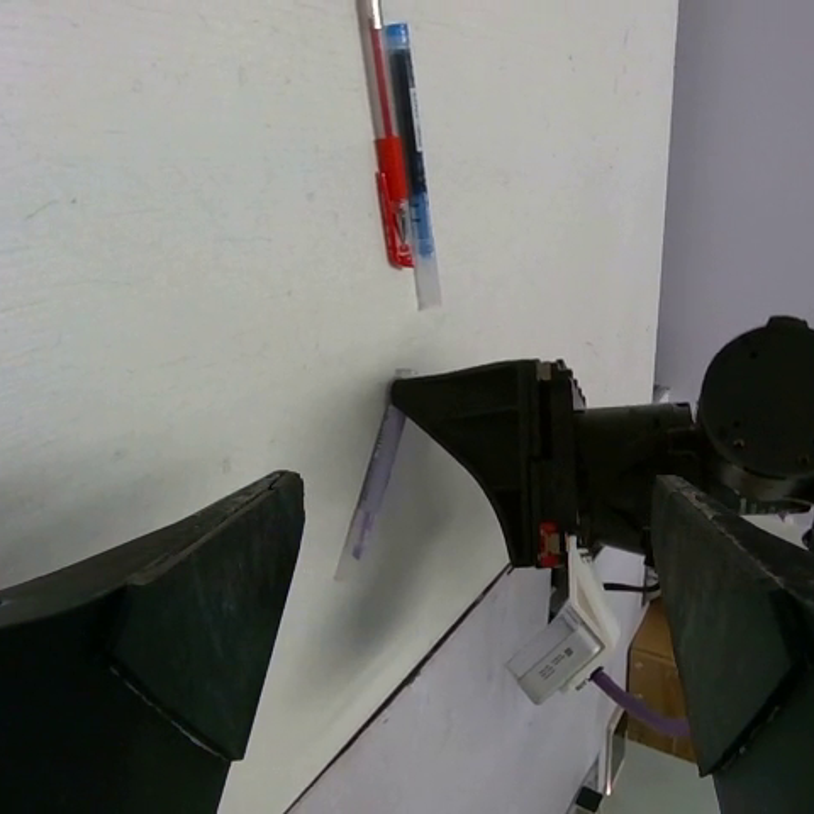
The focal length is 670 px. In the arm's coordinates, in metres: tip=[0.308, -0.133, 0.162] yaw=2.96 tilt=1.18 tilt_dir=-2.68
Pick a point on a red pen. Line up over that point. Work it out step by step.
Red pen: pixel (392, 178)
Going straight down, the gripper lands at: (74, 403)
Gap right in the picture: about 0.164 m
Gap up in the picture: about 0.074 m
Picture right, in the arm's axes = (cos(yaw), sin(yaw)) = (cos(2.96), sin(2.96)) = (-0.984, 0.181)
Picture up, in the arm's axes = (-sin(yaw), cos(yaw)) = (-0.181, -0.984)
Move = gap right * picture right + gap up * picture up = 0.164 * (-0.984, 0.181) + 0.074 * (-0.181, -0.984) = (-0.175, -0.043) m
New position = tip + move = (0.308, -0.133) + (-0.175, -0.043) = (0.133, -0.176) m
Distance to move = sqrt((-0.175)^2 + (-0.043)^2) = 0.180 m
Lined up already (within 0.02 m)? 0.180 >= 0.02, so no
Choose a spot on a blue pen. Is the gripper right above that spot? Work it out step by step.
Blue pen: pixel (399, 51)
Going straight down, the gripper lands at: (74, 403)
Gap right in the picture: about 0.172 m
Gap up in the picture: about 0.132 m
Picture right, in the arm's axes = (cos(yaw), sin(yaw)) = (cos(2.96), sin(2.96)) = (-0.984, 0.181)
Picture up, in the arm's axes = (-sin(yaw), cos(yaw)) = (-0.181, -0.984)
Move = gap right * picture right + gap up * picture up = 0.172 * (-0.984, 0.181) + 0.132 * (-0.181, -0.984) = (-0.193, -0.099) m
New position = tip + move = (0.308, -0.133) + (-0.193, -0.099) = (0.115, -0.232) m
Distance to move = sqrt((-0.193)^2 + (-0.099)^2) = 0.217 m
Lined up (within 0.02 m)? 0.217 >= 0.02, so no
